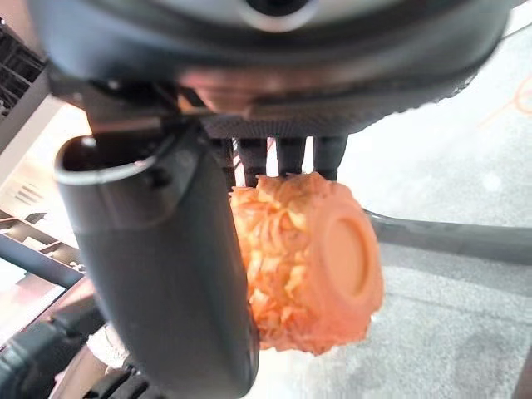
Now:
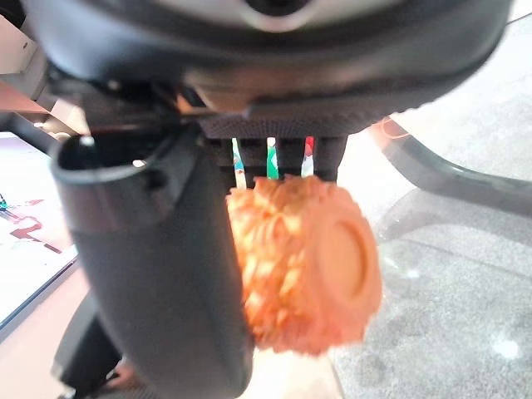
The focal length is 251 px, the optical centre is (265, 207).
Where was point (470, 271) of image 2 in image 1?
[410, 309]
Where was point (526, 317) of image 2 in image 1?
[463, 347]
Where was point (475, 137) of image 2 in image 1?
[389, 189]
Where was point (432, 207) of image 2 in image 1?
hidden
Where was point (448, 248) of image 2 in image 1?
[387, 290]
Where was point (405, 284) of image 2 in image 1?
hidden
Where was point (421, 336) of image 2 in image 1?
[380, 386]
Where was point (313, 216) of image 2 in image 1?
moved
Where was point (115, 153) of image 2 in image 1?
on the gripper
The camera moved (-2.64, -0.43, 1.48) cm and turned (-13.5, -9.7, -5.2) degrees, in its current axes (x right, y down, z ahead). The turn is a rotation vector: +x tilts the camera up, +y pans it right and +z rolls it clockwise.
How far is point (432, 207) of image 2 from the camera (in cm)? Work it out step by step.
Same point in image 1: hidden, so can't triangulate
Estimated depth: about 62.3 cm
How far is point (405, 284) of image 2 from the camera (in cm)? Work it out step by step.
Same point in image 1: hidden, so can't triangulate
Estimated depth: about 56.8 cm
